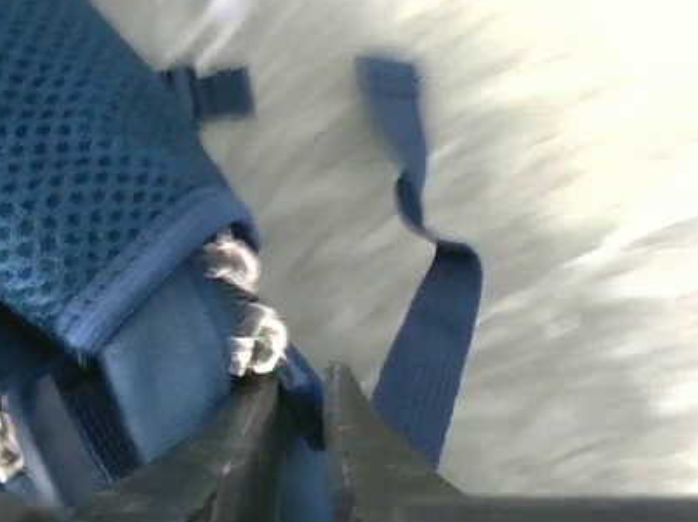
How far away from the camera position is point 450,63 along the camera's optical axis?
0.863 feet

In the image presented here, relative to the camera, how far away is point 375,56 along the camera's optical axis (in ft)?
0.880

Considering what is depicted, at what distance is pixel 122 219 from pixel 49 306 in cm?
2.0

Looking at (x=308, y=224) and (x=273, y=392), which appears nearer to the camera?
(x=273, y=392)

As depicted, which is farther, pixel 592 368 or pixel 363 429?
pixel 592 368

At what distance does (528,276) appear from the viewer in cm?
27.3

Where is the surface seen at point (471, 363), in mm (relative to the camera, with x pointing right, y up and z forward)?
(51, -43, 285)

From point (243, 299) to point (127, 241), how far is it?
0.079 feet

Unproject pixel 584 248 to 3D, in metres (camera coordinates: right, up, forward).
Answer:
(0.091, 0.004, 0.266)

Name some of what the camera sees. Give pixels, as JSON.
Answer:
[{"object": "loose blue strap", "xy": [428, 299]}]

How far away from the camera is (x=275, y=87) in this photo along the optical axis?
279 mm

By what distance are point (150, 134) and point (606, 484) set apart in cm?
24.0

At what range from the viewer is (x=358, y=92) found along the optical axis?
27.3 cm

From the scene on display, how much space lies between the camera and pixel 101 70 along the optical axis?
0.449ft

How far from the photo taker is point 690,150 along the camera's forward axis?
0.251 m

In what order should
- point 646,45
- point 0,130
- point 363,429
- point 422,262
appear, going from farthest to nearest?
point 422,262
point 646,45
point 0,130
point 363,429

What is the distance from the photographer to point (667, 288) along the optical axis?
0.861 feet

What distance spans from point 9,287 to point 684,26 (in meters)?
0.234
